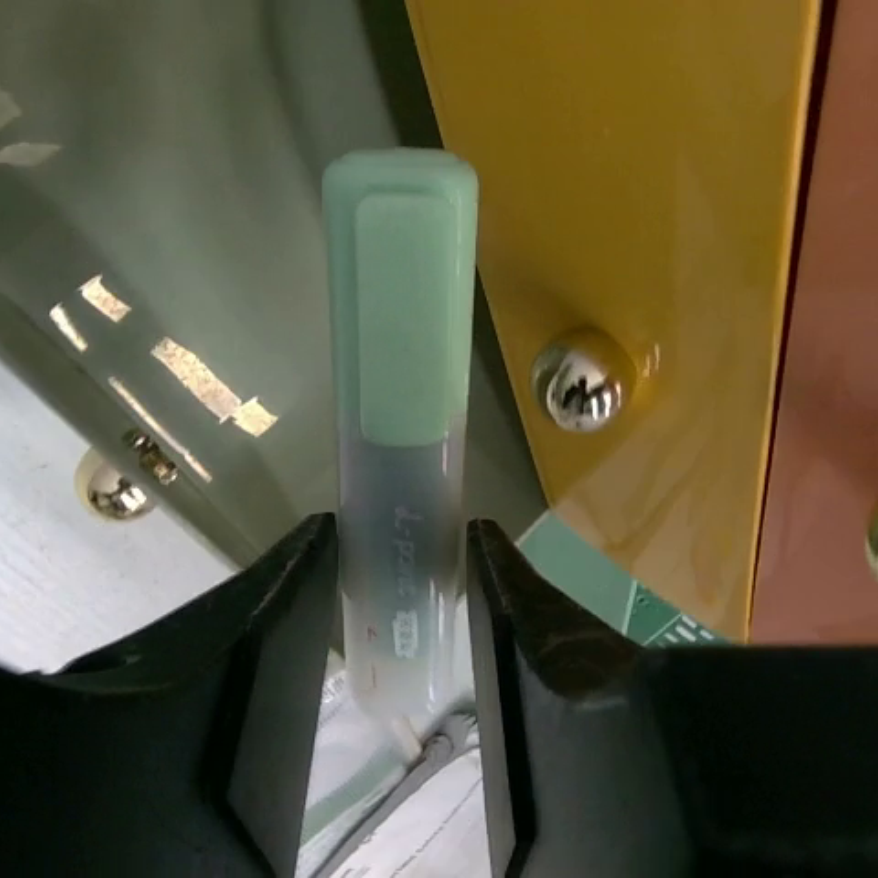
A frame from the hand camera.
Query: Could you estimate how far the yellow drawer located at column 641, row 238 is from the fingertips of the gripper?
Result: 2.9 inches.
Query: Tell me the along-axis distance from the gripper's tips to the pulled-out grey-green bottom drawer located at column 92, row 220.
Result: 3.6 inches.
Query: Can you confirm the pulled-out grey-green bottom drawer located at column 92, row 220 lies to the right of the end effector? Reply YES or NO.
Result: NO.
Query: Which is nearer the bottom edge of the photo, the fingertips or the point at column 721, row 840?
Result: The point at column 721, row 840.
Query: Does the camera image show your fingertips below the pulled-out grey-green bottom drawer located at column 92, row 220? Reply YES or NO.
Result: YES.
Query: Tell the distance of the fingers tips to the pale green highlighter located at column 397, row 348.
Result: 1.9 inches.
